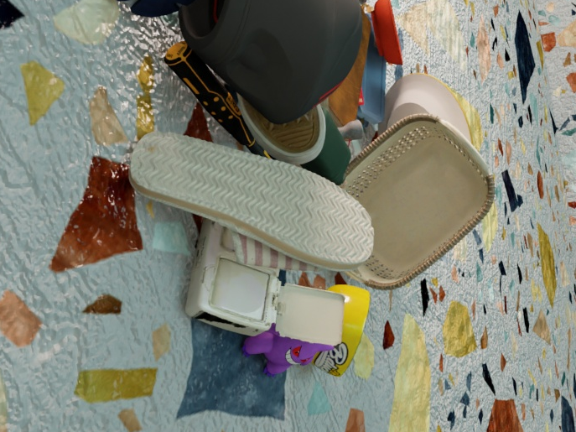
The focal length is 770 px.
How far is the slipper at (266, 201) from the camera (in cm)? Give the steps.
Edge pixels: (132, 146), (373, 246)
True size parallel to the image plane: about 26.9 cm
Apparent size = sqrt((373 - 132)^2 + (246 - 146)^2) = 261 px
Depth = focal length * true size / apparent size = 770 * 26.9 / 261 = 79.4 cm
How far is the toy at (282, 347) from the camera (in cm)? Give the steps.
Edge pixels: (242, 350), (333, 347)
True size parallel to the image plane: about 10.8 cm
Apparent size = sqrt((333 - 242)^2 + (350 - 347)^2) = 91 px
Depth = focal length * true size / apparent size = 770 * 10.8 / 91 = 91.4 cm
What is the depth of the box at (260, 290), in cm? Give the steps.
Edge pixels: (193, 266), (343, 320)
True size parallel to the image plane: about 17.4 cm
Apparent size = sqrt((343 - 193)^2 + (320 - 266)^2) = 159 px
Depth = focal length * true size / apparent size = 770 * 17.4 / 159 = 84.3 cm
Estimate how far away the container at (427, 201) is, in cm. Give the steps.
Edge pixels: (349, 274), (481, 157)
True size parallel to the image plane: about 25.2 cm
Apparent size = sqrt((481 - 349)^2 + (274 - 157)^2) = 176 px
Depth = focal length * true size / apparent size = 770 * 25.2 / 176 = 110.2 cm
